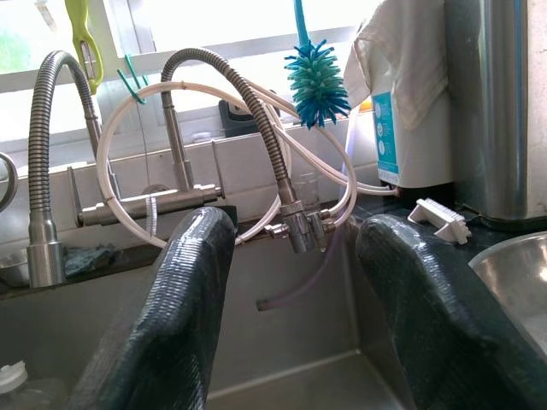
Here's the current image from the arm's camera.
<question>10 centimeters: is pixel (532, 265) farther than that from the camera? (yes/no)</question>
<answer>Yes</answer>
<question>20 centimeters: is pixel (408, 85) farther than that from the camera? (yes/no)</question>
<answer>Yes</answer>
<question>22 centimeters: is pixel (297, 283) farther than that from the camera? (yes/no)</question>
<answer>Yes</answer>
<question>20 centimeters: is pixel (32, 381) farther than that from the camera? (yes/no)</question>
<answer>Yes</answer>
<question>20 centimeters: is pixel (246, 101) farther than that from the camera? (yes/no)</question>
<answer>Yes</answer>
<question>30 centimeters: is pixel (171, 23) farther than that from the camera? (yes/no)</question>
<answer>Yes</answer>
